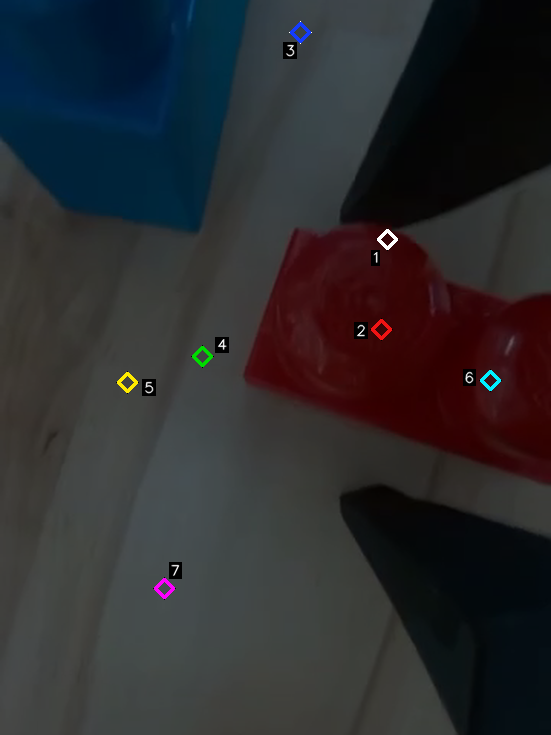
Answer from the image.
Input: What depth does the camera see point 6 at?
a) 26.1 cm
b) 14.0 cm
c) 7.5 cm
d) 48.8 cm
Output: c) 7.5 cm
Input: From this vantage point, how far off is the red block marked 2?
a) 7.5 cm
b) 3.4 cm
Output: a) 7.5 cm
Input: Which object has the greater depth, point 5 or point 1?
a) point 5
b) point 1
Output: a) point 5
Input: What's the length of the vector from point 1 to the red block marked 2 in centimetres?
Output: 1.4 cm
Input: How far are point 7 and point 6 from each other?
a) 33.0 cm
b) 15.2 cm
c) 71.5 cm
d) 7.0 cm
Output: d) 7.0 cm
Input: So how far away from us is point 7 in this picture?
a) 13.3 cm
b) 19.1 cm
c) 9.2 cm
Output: c) 9.2 cm
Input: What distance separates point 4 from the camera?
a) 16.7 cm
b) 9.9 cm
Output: b) 9.9 cm
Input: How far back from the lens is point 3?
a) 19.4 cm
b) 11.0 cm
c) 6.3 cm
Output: b) 11.0 cm
